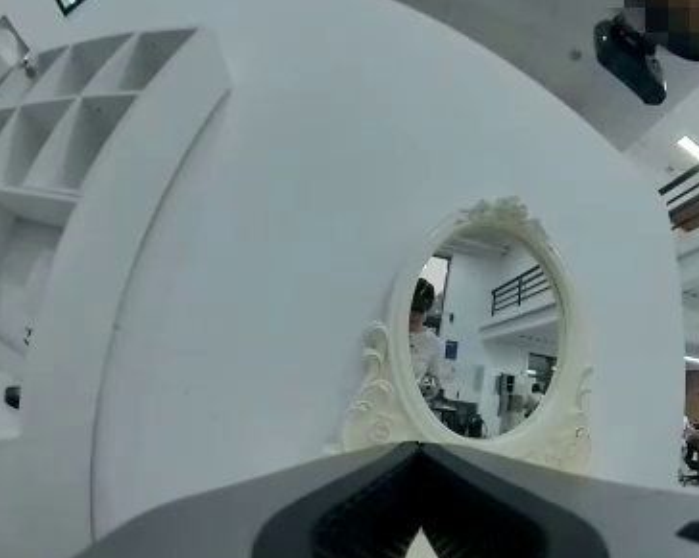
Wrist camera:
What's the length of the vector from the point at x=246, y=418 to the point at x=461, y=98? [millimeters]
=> 1215 millimeters
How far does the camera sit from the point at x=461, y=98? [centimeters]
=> 93.5 centimeters
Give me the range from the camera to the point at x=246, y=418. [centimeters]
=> 63.6 centimeters
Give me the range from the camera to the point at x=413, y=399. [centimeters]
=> 59.0 centimeters
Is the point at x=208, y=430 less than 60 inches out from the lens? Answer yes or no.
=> yes
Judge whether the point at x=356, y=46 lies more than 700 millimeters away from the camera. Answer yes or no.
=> yes
